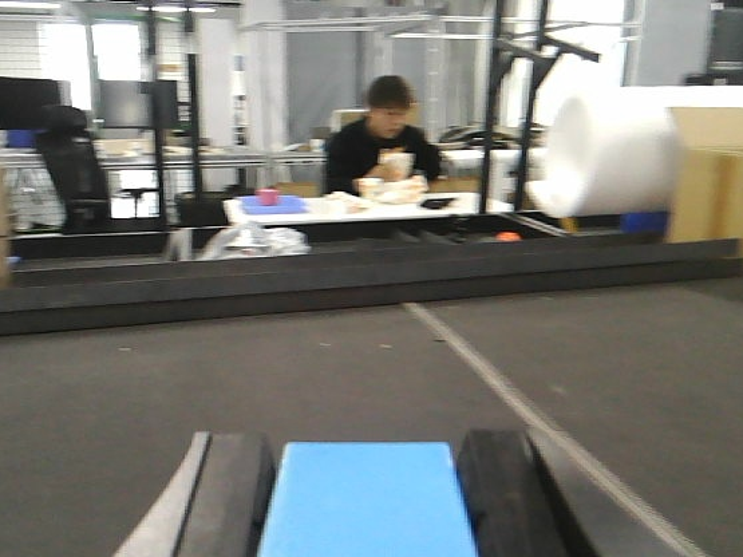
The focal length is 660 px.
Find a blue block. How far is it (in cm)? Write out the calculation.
Position in the image: (366, 529)
Edges: (260, 542), (474, 542)
Apparent size = 474 − 260 = 214 px
Actual size ≈ 2.7 cm
Depth = focal length × actual size / apparent size = 660 × 2.7 / 214 = 8.3 cm
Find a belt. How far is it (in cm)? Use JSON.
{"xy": [202, 388], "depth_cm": 84.2}
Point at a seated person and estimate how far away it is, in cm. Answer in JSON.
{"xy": [383, 133], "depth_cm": 251.3}
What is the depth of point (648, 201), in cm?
163.4
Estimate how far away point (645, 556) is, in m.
0.079
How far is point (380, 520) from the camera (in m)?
0.089
